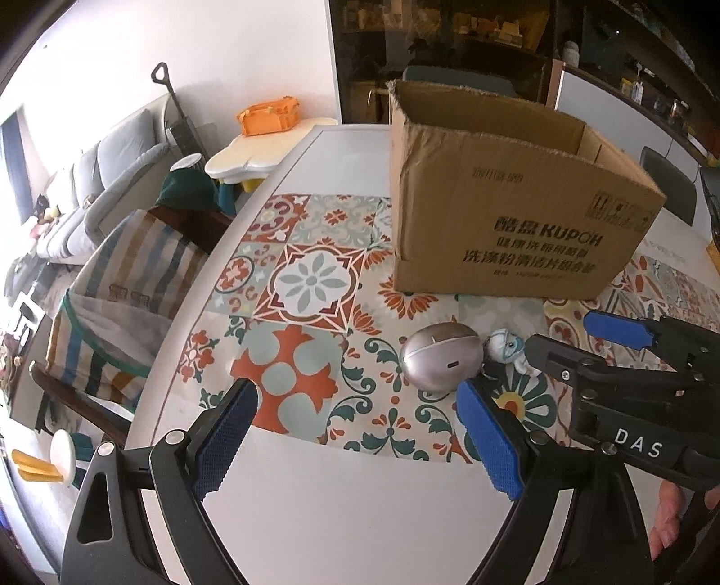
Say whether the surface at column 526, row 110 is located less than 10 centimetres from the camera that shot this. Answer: No
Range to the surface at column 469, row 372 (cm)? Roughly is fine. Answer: It's roughly 18 centimetres from the lens.
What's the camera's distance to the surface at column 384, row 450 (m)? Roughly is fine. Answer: I'd estimate 0.17 metres.
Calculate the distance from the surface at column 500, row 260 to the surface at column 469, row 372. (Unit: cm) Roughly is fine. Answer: About 9 centimetres apart.
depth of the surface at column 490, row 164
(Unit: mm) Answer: The depth is 129 millimetres.
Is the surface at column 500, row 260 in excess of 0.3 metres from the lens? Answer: No
